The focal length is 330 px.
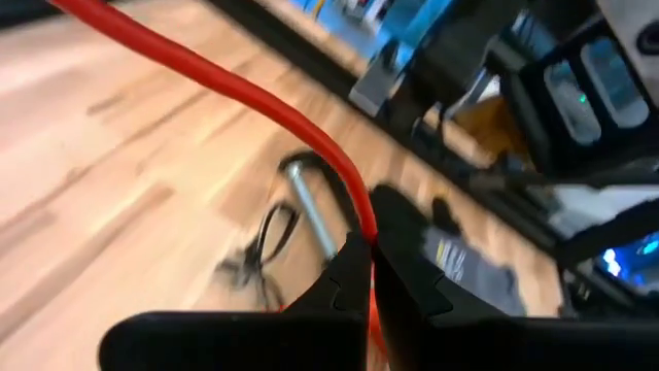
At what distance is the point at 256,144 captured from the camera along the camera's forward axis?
36.4 cm

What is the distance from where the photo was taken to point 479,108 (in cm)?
123.3

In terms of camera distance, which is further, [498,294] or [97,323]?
[498,294]

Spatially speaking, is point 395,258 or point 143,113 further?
point 143,113

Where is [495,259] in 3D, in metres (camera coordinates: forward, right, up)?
(0.474, 0.233, -0.101)

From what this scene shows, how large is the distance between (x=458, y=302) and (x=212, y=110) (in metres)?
0.353

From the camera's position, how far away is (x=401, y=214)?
0.389 meters

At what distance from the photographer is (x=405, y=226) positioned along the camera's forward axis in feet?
1.250

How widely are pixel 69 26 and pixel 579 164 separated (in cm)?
43.2

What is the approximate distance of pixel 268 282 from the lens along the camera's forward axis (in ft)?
0.926

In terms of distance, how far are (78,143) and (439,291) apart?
30.8 cm

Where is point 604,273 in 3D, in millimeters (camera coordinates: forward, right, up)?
(582, 481, -150)

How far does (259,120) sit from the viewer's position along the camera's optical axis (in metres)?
0.389

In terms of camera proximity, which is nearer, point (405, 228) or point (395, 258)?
point (395, 258)

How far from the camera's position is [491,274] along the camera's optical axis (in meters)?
0.417

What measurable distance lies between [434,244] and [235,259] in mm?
232

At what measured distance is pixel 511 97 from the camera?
86 millimetres

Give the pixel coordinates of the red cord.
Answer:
(237, 88)
